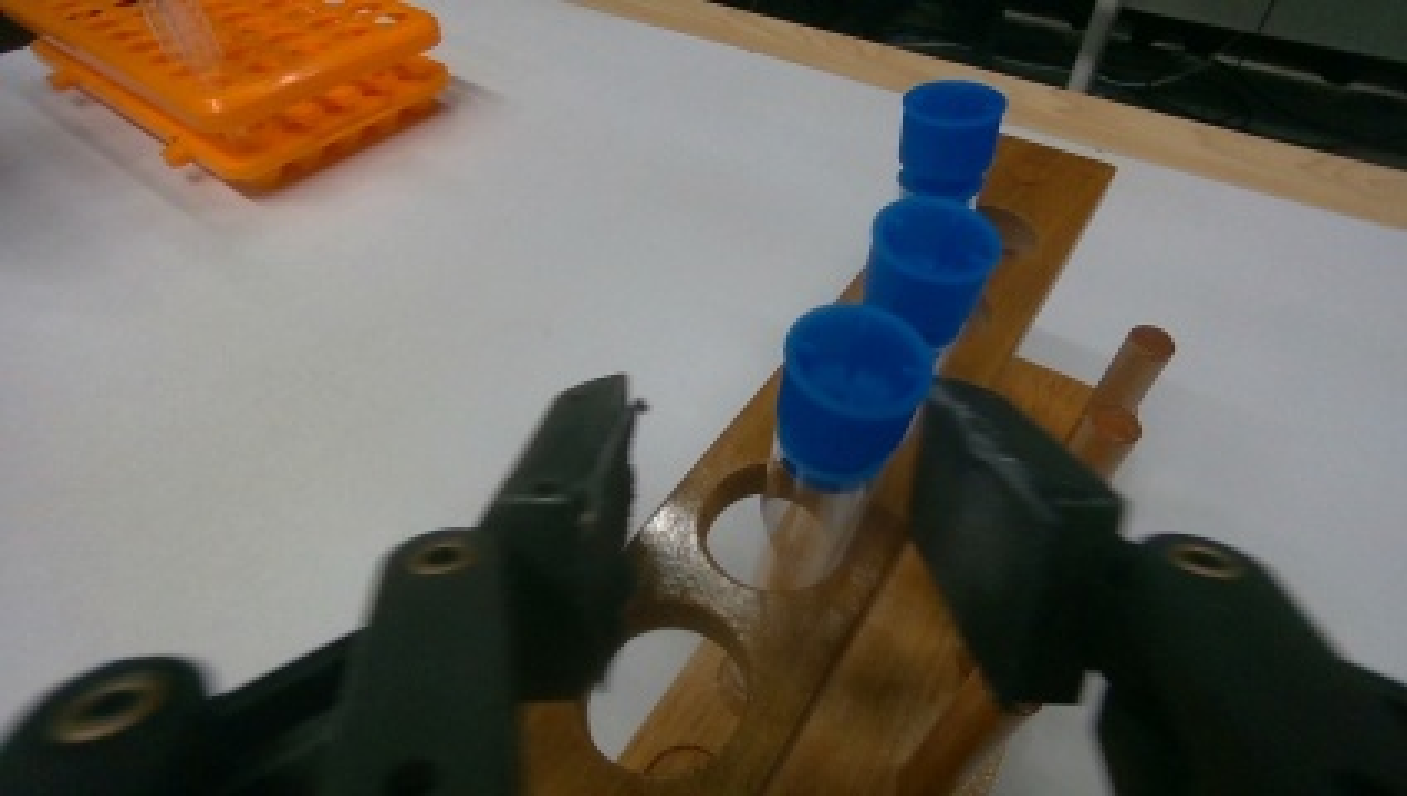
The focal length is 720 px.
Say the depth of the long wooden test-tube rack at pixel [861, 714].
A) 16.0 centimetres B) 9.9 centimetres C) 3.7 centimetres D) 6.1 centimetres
A) 16.0 centimetres
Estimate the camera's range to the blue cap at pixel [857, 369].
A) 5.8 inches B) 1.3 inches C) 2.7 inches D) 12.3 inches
C) 2.7 inches
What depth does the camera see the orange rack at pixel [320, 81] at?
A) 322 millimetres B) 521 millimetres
A) 322 millimetres
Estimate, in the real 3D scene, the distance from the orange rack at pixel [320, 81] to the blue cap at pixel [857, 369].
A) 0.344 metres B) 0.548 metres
A) 0.344 metres
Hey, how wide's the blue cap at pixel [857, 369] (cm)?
1.2 centimetres
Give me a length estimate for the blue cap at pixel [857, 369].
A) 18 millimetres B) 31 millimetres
A) 18 millimetres
